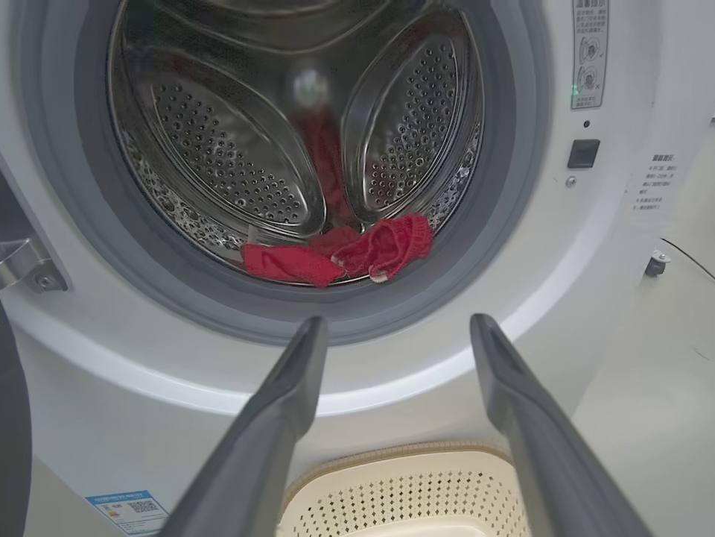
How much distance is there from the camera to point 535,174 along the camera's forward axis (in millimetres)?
266

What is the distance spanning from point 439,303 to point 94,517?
467 mm

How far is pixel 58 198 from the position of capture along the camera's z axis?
249 mm

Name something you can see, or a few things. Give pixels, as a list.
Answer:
- perforated steel drum (228, 149)

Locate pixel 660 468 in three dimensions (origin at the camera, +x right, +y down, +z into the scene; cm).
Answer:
(51.8, 34.2, 54.3)

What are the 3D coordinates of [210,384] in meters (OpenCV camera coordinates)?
(-0.138, 0.110, 0.351)

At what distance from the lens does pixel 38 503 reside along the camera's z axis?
424 millimetres

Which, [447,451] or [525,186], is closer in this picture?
[525,186]

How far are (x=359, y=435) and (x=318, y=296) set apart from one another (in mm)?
176

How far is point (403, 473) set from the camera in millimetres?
430

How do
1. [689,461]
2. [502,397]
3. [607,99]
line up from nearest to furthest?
[502,397] → [607,99] → [689,461]

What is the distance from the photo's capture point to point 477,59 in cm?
27.5

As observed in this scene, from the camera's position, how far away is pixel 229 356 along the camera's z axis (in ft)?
1.10

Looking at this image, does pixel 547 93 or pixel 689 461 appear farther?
pixel 689 461

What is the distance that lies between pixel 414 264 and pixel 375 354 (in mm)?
97

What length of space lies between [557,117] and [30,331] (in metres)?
0.42

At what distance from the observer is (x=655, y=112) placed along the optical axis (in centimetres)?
23.6

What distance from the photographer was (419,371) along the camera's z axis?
14.29 inches
